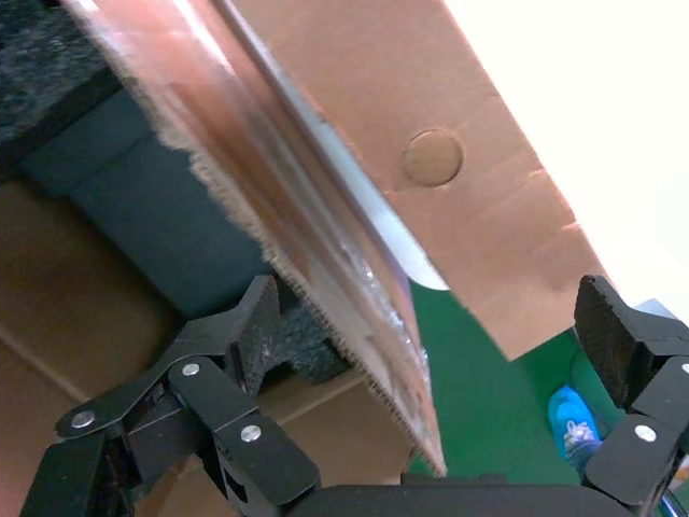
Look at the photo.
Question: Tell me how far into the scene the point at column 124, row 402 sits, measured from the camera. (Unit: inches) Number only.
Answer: 4.0

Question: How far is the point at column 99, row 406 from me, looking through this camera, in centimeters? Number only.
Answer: 10.0

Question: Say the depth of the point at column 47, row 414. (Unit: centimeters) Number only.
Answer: 43.0

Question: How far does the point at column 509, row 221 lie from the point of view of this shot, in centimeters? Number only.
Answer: 18.3

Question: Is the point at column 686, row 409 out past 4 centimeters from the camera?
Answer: yes

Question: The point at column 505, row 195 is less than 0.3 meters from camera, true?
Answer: yes

